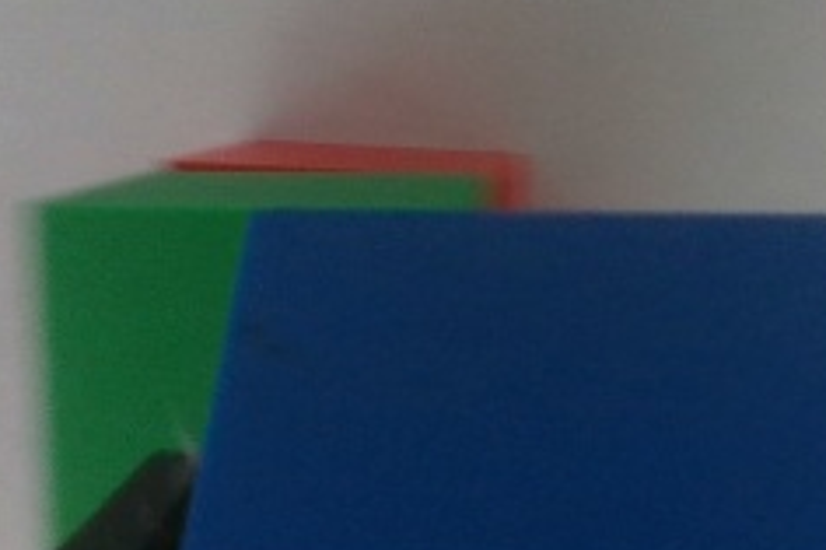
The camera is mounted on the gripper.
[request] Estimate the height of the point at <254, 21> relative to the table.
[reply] 0 mm
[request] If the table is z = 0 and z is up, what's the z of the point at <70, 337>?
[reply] 99 mm
